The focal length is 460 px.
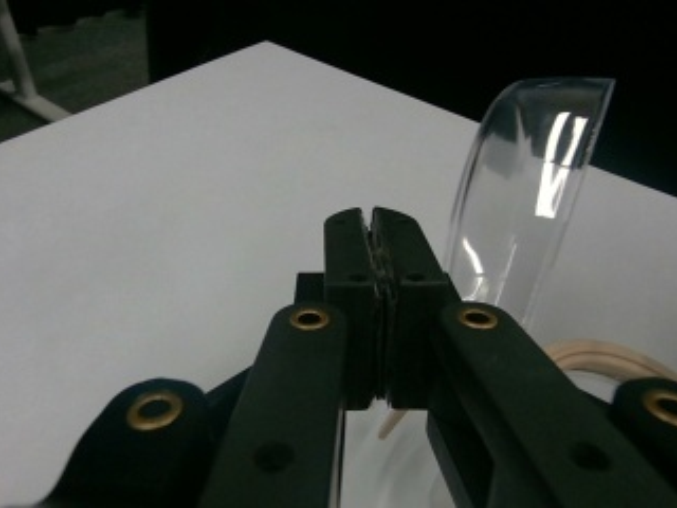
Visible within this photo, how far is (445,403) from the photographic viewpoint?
0.080 m

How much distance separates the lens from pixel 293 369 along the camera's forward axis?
0.064 meters

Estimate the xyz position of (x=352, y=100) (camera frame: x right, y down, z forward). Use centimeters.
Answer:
(1.4, -16.0, 48.0)

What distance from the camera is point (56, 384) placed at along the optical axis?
21.5 cm

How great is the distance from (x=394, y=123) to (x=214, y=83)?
18.7cm

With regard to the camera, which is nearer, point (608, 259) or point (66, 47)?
point (608, 259)

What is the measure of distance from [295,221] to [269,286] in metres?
0.065

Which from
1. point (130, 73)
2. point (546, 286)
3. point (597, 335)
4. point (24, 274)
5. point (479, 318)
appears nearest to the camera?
point (479, 318)

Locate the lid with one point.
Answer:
(532,180)

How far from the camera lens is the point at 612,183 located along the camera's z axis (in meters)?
0.430

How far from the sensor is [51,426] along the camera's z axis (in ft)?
0.660

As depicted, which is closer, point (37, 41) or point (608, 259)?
point (608, 259)

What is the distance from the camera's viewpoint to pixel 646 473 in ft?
0.158

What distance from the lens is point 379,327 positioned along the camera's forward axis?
0.286 feet

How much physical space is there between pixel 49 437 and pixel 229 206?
0.587ft

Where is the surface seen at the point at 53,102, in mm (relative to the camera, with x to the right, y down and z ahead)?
(-930, -494, 1480)

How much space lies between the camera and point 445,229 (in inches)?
13.64

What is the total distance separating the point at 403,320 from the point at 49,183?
31.9 centimetres
